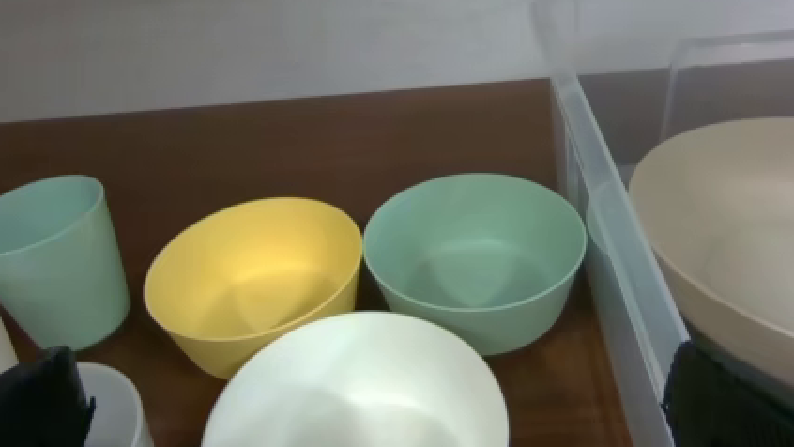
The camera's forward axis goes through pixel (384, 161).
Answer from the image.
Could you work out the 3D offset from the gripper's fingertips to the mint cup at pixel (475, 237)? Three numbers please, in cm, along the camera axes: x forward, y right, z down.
(29.4, 5.9, 1.5)
